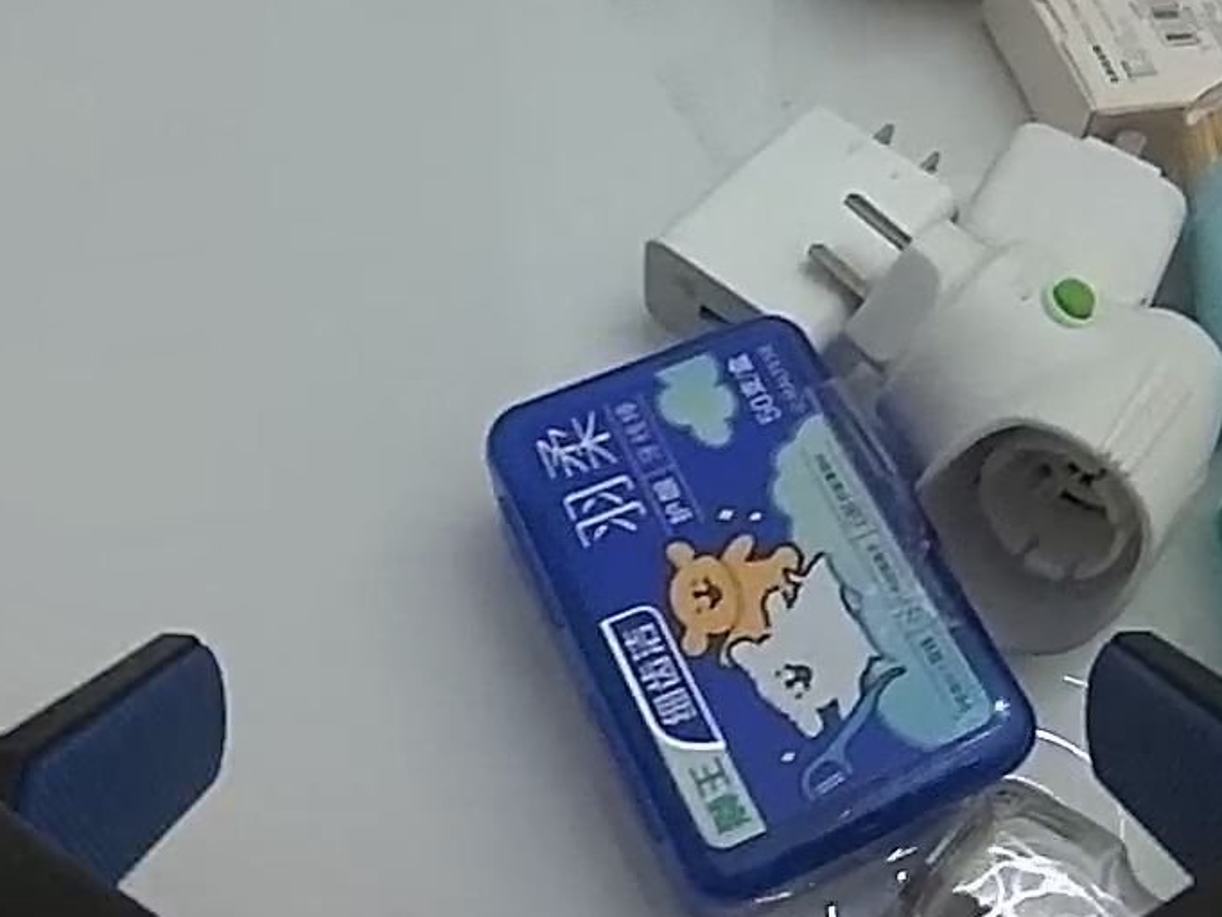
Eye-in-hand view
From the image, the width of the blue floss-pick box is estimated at 61 mm.
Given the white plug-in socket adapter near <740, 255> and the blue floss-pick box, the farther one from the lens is the white plug-in socket adapter.
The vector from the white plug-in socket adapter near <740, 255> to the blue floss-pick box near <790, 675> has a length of 89 mm.
